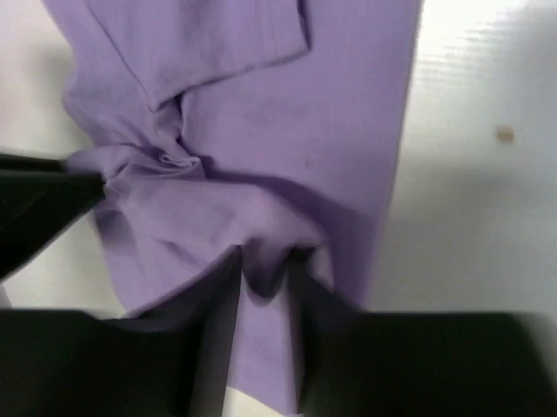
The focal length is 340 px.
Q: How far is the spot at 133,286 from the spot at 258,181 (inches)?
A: approx 6.5 inches
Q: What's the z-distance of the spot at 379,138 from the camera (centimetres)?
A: Maybe 14.2 centimetres.
